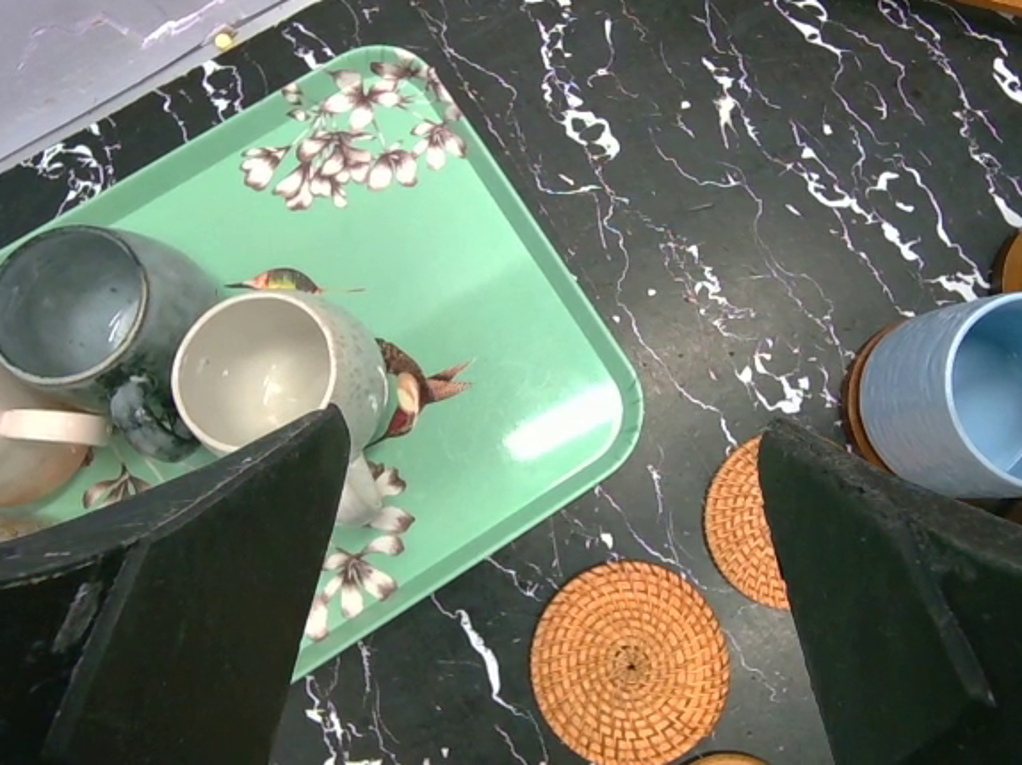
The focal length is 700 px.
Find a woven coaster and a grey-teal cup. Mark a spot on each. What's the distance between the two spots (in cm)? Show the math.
Woven coaster: at (627, 650), depth ≈ 37.8 cm
Grey-teal cup: at (100, 303), depth ≈ 40.1 cm
Gap across the image ≈ 35.8 cm
Depth gap = 40.1 − 37.8 = 2.3 cm
Straight-line distance = √(gap across the image² + depth gap²) = √(35.8² + 2.3²) = 35.9 cm
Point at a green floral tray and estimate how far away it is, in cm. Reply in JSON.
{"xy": [349, 187], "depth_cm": 43.4}
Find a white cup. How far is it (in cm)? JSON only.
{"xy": [271, 356], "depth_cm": 39.5}
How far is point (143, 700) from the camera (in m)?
0.08
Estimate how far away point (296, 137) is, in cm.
44.1
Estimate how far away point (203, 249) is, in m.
0.43
